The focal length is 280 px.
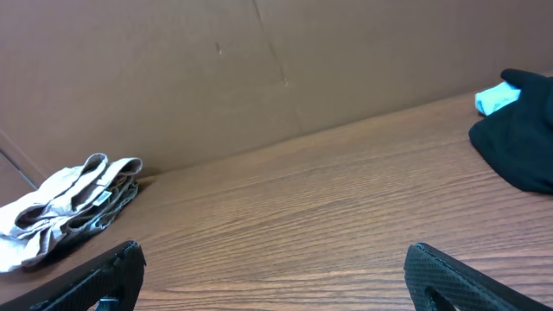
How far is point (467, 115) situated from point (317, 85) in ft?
0.90

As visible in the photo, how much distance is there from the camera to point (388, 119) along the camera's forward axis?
0.56 metres

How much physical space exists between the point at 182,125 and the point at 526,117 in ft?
2.08

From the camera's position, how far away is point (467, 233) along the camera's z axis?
0.931 feet

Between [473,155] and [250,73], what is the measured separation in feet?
1.37

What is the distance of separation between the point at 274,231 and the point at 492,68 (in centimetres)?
50.8

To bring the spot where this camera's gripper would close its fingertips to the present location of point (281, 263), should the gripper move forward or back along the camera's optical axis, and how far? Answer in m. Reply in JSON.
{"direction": "forward", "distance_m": 0.245}

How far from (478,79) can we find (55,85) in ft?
3.04

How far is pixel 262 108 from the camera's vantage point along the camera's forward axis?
2.045 ft

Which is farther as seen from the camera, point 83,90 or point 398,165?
point 83,90

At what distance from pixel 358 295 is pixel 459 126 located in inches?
13.29

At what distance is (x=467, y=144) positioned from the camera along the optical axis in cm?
40.4

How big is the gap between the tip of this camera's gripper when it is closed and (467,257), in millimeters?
255

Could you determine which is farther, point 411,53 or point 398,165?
point 411,53

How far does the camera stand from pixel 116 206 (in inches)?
25.01

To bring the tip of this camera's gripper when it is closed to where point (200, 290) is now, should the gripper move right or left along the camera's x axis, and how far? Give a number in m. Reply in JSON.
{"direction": "left", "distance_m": 0.092}

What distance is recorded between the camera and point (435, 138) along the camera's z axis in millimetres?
447

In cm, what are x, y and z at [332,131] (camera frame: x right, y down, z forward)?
(12.6, -4.9, 60.8)

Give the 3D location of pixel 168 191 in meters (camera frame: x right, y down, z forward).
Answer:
(-0.243, 0.086, 0.648)

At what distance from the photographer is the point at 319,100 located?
0.60 m

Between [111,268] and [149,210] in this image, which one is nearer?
[111,268]

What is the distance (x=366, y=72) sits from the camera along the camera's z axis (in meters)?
0.55

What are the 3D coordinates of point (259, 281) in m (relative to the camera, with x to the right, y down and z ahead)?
(-0.017, 0.149, 0.328)

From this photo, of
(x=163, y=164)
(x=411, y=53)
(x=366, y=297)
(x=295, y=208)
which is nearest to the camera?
(x=366, y=297)

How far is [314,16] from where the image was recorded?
0.51m

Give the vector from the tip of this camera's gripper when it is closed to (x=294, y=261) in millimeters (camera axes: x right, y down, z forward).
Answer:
(24, 93, 240)

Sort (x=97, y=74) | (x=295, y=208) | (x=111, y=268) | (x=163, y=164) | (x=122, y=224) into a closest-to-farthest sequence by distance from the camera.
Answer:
(x=111, y=268) < (x=295, y=208) < (x=122, y=224) < (x=97, y=74) < (x=163, y=164)
